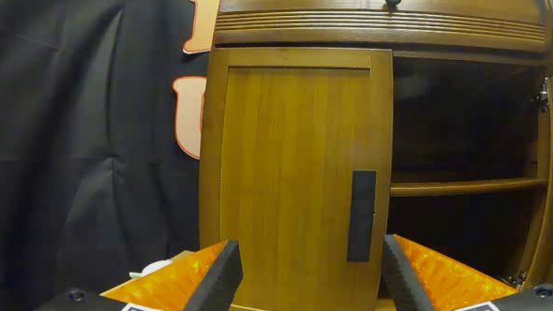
Give me the depth of pixel (79, 169). 94.8 centimeters
In this photo, does pixel (485, 26) lie less than 50 centimeters from the point the shot was taken from? (Y/N) Y
Tell which is farther away: the shoe cabinet at (379, 18) or pixel (122, 54). pixel (122, 54)
Range to pixel (288, 238)? 37.1 centimeters
What's the z-distance of pixel (214, 303) from the camera? 10.4 centimeters
how far away is pixel (346, 10) from the camera in this shot 34.2 centimeters
Estimate how far from the lens pixel (129, 53) is. 104.5 centimeters
